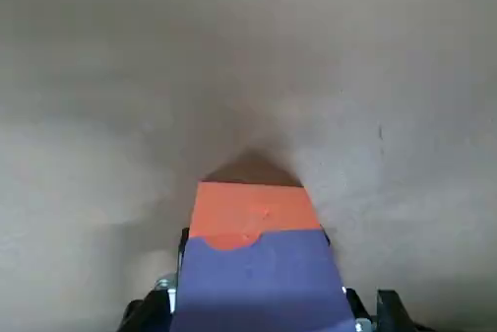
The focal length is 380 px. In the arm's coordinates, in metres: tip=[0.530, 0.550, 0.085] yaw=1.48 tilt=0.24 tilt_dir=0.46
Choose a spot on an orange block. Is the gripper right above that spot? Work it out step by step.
Orange block: at (257, 211)
Spot straight below the gripper: (276, 295)
Error right in the picture ~ -0.007 m
Error up in the picture ~ 0.016 m
Picture right, in the arm's axes = (cos(yaw), sin(yaw)) = (cos(1.48), sin(1.48)) = (0.091, 0.996)
Picture up, in the arm's axes = (-sin(yaw), cos(yaw)) = (-0.996, 0.091)
Move = error right * picture right + error up * picture up = -0.007 * (0.091, 0.996) + 0.016 * (-0.996, 0.091) = (-0.017, -0.006) m
New position = tip + move = (0.530, 0.550) + (-0.017, -0.006) = (0.513, 0.544) m
Length of the move = sqrt((-0.017)**2 + (-0.006)**2) = 0.018 m
Lined up (within 0.02 m)? 0.018 < 0.02, so yes
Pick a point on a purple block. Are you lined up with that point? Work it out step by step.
Purple block: at (261, 295)
Spot straight below the gripper: (276, 295)
Error right in the picture ~ -0.006 m
Error up in the picture ~ 0.014 m
Picture right, in the arm's axes = (cos(yaw), sin(yaw)) = (cos(1.48), sin(1.48)) = (0.091, 0.996)
Picture up, in the arm's axes = (-sin(yaw), cos(yaw)) = (-0.996, 0.091)
Move = error right * picture right + error up * picture up = -0.006 * (0.091, 0.996) + 0.014 * (-0.996, 0.091) = (-0.014, -0.005) m
New position = tip + move = (0.530, 0.550) + (-0.014, -0.005) = (0.516, 0.545) m
Length of the move = sqrt((-0.014)**2 + (-0.005)**2) = 0.015 m
Lined up (within 0.02 m)? 0.015 < 0.02, so yes
